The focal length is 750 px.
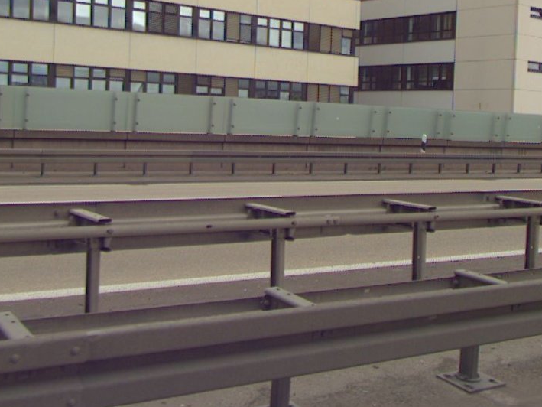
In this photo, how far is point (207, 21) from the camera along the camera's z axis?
189ft

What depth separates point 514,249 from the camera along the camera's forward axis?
8008 mm

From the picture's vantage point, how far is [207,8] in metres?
48.9

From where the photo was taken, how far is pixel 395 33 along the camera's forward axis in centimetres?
7707

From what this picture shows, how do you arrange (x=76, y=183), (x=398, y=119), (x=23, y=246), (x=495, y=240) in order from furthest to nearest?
(x=398, y=119) → (x=76, y=183) → (x=495, y=240) → (x=23, y=246)

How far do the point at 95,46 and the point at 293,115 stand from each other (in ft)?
79.8

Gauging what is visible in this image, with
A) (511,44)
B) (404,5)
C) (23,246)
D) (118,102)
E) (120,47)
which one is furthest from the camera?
(404,5)

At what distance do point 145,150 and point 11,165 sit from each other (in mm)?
3298

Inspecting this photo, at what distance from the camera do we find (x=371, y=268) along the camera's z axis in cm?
659

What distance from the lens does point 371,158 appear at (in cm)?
2480

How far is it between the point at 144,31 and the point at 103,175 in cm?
3001

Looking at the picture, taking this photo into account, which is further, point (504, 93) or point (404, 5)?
point (404, 5)

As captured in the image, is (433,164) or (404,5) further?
(404,5)

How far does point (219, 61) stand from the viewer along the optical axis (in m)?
49.7

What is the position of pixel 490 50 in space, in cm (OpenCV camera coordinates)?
(1716, -1165, 5983)

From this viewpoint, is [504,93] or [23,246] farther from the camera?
[504,93]

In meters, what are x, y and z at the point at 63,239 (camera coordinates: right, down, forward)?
(-1.31, 0.22, 4.69)

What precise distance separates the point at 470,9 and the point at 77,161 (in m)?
48.9

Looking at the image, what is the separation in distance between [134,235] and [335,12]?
53694mm

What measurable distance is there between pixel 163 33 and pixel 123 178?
30.8 meters

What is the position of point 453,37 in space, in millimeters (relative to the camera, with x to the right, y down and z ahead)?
(14962, -13120, 62183)

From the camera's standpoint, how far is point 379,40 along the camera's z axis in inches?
2677

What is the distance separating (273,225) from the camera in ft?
16.8
